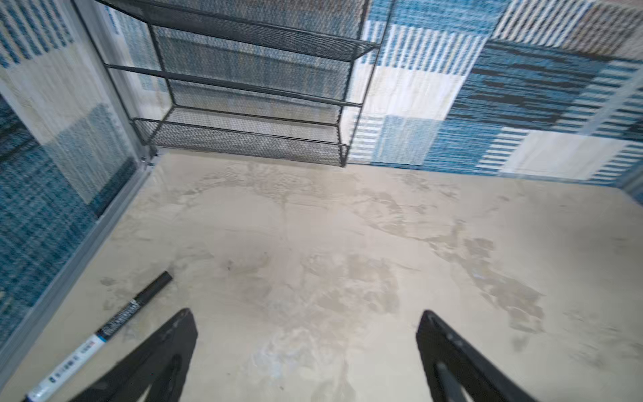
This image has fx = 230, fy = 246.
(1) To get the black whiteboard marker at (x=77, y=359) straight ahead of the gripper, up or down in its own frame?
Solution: down
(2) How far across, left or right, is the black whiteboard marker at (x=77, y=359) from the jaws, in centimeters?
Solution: 22.8 centimeters to the left
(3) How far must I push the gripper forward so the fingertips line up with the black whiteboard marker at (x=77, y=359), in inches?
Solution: 2.8 inches
